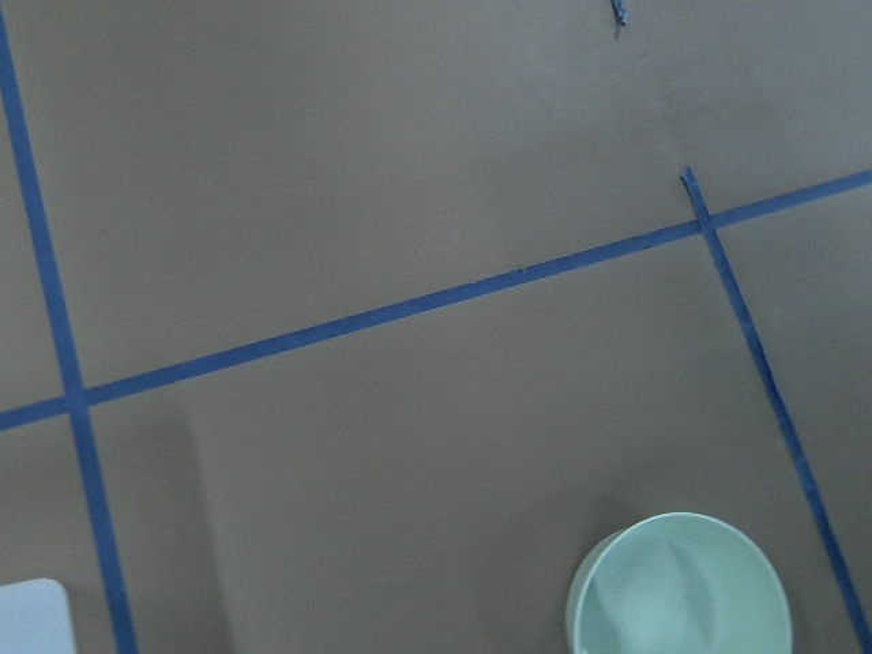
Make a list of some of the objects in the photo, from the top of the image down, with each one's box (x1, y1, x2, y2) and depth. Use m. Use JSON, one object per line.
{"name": "light green cup", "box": [565, 512, 792, 654], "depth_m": 0.372}
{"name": "white plastic object", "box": [0, 579, 76, 654], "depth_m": 0.317}

